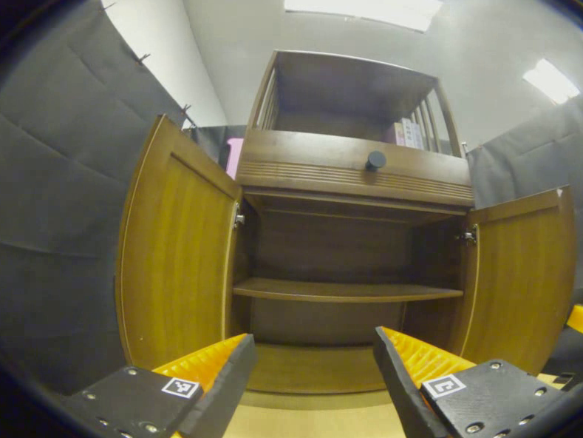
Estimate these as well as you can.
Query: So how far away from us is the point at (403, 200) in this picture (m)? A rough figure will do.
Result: 0.21 m
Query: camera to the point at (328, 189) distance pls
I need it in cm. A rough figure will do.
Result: 21 cm
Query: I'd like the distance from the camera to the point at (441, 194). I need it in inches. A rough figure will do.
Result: 8 in
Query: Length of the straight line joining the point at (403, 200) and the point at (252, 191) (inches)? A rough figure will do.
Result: 6 in
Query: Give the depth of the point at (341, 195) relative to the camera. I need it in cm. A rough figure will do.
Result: 21 cm
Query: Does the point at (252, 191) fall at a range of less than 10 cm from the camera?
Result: no
